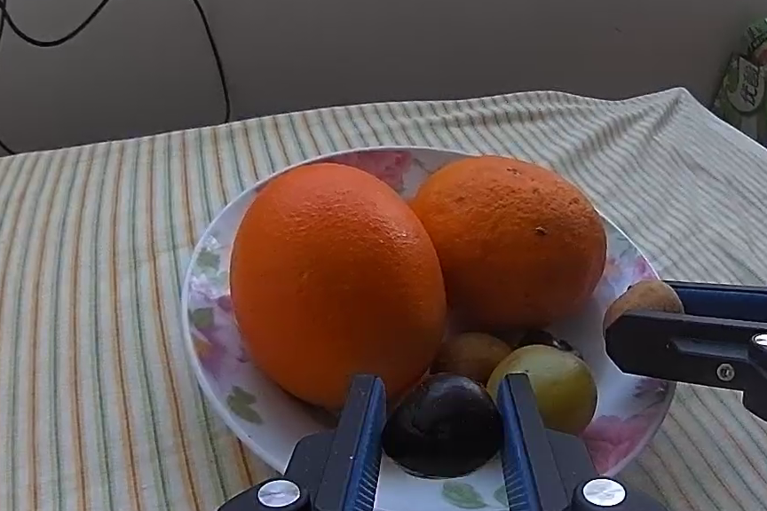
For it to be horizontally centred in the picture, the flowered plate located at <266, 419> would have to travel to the right.
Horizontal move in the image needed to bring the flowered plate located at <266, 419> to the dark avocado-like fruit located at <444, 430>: right.
